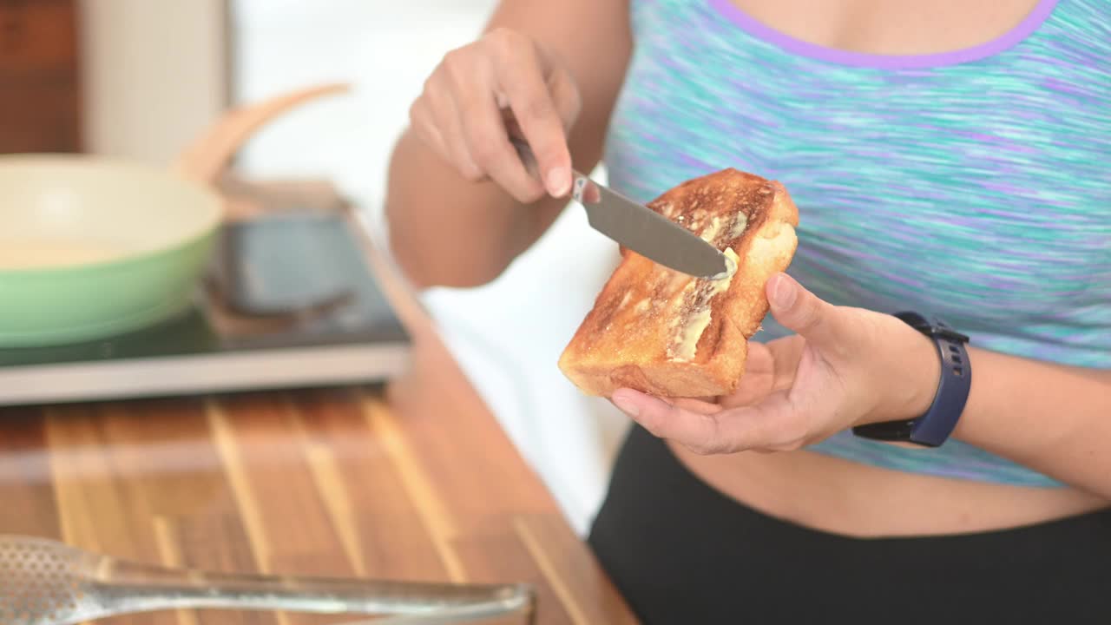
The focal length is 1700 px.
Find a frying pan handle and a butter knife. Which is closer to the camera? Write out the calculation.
Frying pan handle: pixel (238, 133), depth ≈ 135.0 cm
Butter knife: pixel (639, 226), depth ≈ 75.3 cm
Depths: 75.3 < 135.0
Answer: butter knife
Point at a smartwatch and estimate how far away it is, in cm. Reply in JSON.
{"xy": [943, 398], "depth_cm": 76.5}
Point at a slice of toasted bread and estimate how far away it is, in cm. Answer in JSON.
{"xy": [686, 307], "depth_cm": 77.5}
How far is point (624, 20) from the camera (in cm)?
97.8
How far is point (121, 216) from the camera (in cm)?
120.0
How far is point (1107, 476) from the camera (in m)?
0.82
